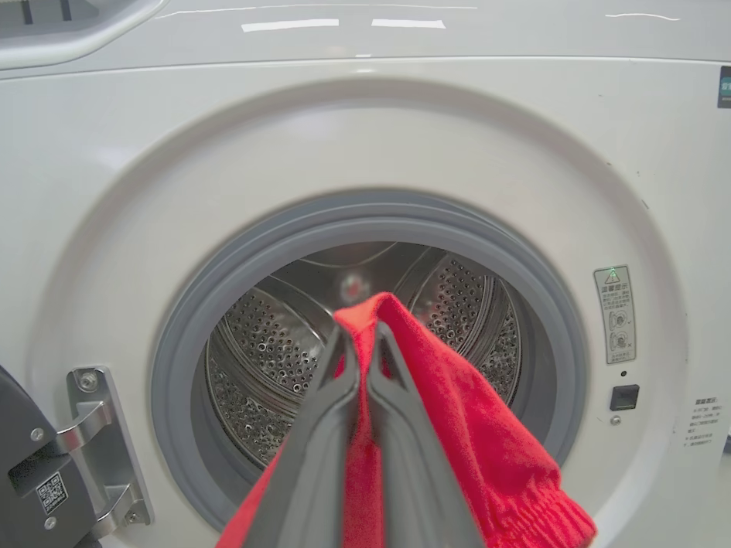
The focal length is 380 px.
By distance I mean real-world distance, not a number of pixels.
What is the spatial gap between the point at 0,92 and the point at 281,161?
5.36 inches

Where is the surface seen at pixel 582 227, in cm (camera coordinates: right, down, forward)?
(13.2, -2.7, 22.9)

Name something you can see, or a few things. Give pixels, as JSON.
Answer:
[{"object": "red cloth", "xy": [484, 446]}, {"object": "bare steel drum", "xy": [261, 361]}]

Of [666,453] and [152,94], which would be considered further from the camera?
[666,453]

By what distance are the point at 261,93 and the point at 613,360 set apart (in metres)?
0.277

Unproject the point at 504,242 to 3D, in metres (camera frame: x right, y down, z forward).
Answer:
(0.082, -0.018, 0.224)

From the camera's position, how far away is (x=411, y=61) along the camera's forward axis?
0.187 m

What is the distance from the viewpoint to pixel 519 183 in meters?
0.218

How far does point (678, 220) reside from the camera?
8.68 inches

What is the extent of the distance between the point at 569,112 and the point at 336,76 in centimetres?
12.5

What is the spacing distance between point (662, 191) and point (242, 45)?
24.0 cm

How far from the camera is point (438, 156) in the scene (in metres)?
0.209

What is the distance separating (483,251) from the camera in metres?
0.225

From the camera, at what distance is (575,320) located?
246 mm

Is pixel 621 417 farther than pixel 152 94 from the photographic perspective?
Yes

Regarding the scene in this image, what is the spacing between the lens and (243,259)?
8.69 inches

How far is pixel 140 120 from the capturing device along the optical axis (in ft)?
0.604
